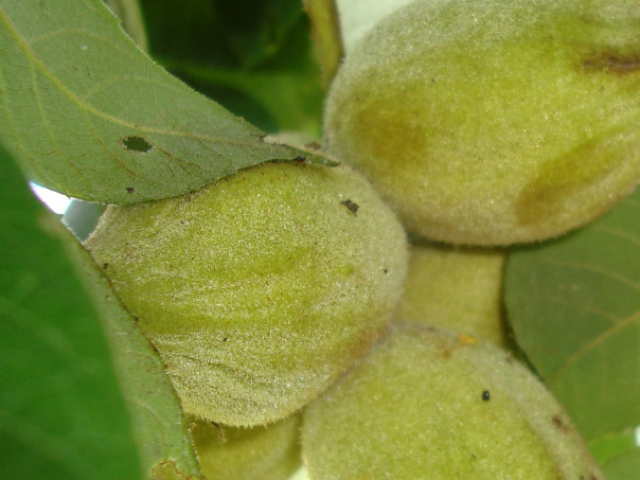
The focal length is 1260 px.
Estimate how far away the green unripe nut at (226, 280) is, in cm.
15.7
